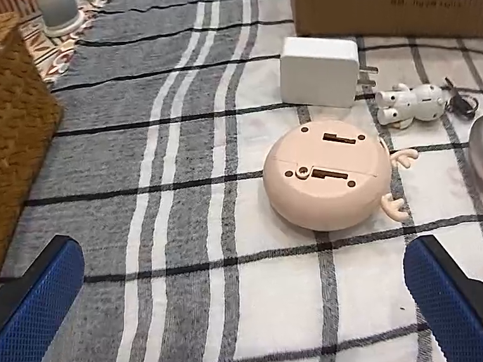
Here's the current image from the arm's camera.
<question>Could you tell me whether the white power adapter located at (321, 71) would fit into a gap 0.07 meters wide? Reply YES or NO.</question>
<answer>YES.</answer>
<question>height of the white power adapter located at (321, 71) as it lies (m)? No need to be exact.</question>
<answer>Roughly 0.04 meters.</answer>
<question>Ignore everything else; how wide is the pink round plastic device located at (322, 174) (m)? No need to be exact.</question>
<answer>Roughly 0.07 meters.</answer>
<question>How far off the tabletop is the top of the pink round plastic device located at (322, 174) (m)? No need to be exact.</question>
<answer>Roughly 0.04 meters.</answer>
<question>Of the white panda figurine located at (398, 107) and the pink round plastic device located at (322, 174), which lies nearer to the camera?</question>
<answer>The pink round plastic device.</answer>
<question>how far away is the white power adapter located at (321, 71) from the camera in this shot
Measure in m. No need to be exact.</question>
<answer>Roughly 0.26 meters.</answer>
